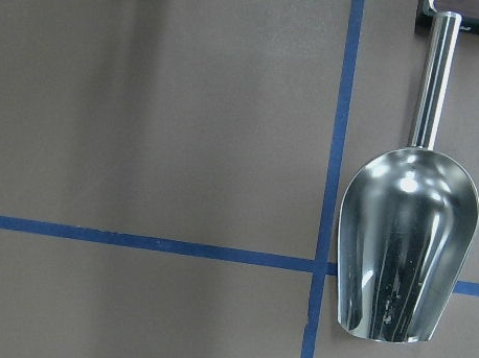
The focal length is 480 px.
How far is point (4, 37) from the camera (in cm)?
37.3
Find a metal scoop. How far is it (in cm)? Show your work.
Position in the image: (408, 243)
Edges: (368, 162), (478, 199)
Apparent size = sqrt((478 - 368)^2 + (199 - 162)^2) = 116 px
Actual size: about 8.3 cm
Distance = focal length * actual size / apparent size = 480 * 8.3 / 116 = 34.3 cm
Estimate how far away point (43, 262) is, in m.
0.369
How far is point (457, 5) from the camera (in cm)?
38.3
